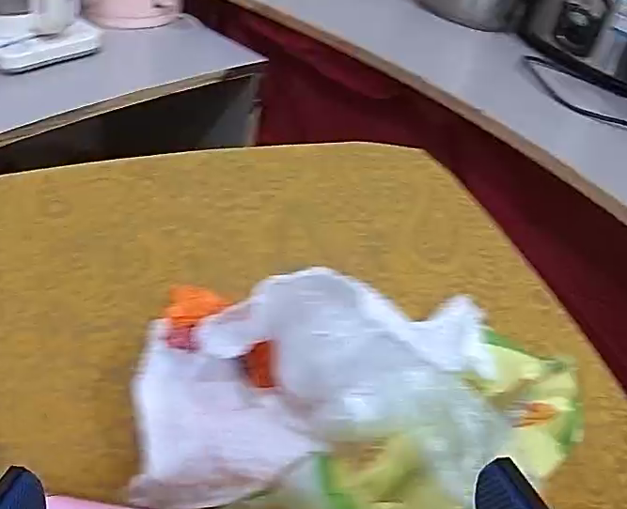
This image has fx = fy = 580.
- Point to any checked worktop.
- I can't spot any checked worktop.
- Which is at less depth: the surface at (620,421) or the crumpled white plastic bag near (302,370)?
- the crumpled white plastic bag near (302,370)
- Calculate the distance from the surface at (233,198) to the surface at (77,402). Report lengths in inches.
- 8.0 in
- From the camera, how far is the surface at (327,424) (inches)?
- 8.1 in
